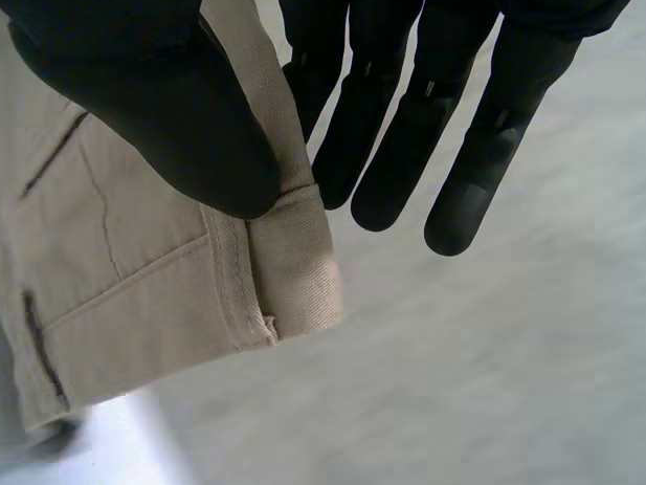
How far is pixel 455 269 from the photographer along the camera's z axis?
1.683ft

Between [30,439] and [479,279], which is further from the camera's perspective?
[479,279]

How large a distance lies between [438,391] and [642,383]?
0.790 ft

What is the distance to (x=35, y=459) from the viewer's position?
1.177 feet

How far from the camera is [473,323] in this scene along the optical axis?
0.50 m

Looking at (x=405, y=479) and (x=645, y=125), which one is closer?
(x=405, y=479)

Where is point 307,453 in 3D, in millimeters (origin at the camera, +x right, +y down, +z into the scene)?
(-18, 238, 465)

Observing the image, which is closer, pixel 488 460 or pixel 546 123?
pixel 488 460

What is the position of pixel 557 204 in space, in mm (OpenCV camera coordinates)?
(304, -49, 531)

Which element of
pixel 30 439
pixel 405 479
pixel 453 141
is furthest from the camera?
pixel 453 141

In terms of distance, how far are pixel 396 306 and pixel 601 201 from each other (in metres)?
0.30

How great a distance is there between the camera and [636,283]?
0.51 meters

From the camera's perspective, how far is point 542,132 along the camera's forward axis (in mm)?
555

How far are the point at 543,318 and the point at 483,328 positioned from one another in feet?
0.25

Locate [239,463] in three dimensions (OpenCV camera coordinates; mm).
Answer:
(-95, 249, 463)

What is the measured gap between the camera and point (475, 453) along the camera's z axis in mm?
464

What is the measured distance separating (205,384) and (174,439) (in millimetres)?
68

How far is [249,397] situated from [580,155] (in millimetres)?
527

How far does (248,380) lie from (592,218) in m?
0.48

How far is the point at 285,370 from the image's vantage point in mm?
486

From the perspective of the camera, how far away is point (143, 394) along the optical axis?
1.576 feet

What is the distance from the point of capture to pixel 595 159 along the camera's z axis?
545 millimetres

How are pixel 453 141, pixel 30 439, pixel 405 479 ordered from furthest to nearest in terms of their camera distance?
pixel 453 141, pixel 405 479, pixel 30 439
